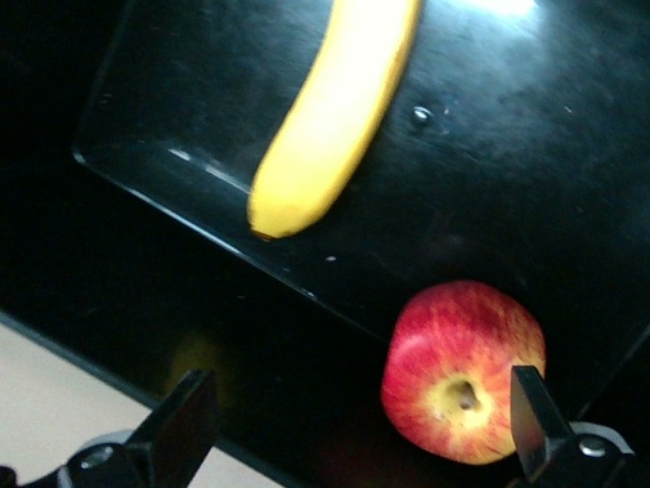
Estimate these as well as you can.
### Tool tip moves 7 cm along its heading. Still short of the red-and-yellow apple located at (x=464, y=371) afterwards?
No

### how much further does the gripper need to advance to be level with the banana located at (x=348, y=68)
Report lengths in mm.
Roughly 44 mm.

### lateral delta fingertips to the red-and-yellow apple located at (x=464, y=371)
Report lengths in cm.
Roughly 3.6 cm to the right.

